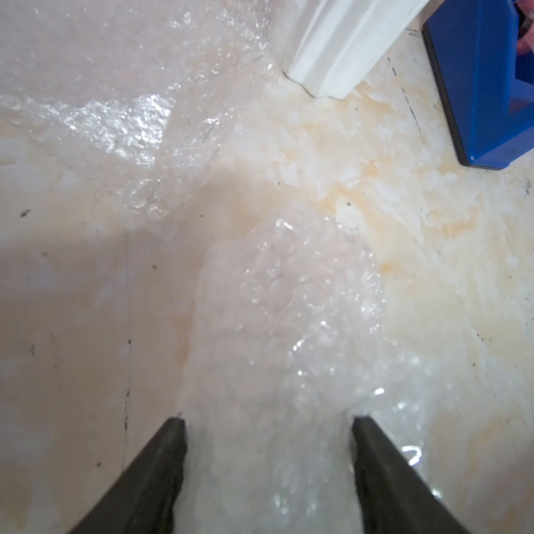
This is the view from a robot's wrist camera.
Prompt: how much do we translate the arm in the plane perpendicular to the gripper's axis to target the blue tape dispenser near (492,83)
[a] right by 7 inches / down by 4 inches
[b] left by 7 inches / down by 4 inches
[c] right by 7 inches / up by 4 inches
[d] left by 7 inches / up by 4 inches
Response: c

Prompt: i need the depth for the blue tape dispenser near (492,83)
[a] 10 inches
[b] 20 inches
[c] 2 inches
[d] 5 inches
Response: a

